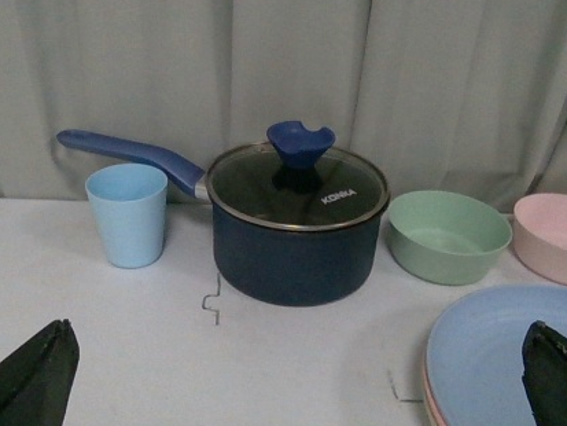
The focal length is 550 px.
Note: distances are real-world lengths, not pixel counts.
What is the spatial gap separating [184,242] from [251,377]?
0.644ft

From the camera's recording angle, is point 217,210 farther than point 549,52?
No

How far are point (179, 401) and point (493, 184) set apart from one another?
1.416ft

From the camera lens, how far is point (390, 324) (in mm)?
494

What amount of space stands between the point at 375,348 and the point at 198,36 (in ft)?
1.07

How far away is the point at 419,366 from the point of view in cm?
45.3

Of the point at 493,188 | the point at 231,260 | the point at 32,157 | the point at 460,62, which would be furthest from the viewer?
the point at 493,188

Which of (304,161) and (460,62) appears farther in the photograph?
(460,62)

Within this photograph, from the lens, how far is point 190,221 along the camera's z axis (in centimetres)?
61.2

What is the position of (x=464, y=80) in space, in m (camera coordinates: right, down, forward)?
(0.177, -0.131, 0.553)

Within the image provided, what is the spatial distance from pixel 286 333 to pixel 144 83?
10.95 inches

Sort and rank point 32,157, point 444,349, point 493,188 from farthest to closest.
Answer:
point 493,188 → point 32,157 → point 444,349

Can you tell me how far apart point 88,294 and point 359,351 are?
0.821 feet

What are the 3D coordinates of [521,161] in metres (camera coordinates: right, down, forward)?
(0.260, -0.057, 0.623)

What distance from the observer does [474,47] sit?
1.755 feet

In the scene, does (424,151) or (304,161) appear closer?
(304,161)

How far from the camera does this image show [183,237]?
23.18 inches

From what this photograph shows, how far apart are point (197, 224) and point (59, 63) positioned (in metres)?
0.22

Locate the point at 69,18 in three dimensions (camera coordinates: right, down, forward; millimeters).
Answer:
(-203, -184, 501)

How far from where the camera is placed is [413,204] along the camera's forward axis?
610 mm

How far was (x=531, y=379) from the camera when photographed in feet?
0.33

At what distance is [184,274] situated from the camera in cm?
53.5

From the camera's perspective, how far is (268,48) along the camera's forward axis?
0.53 meters
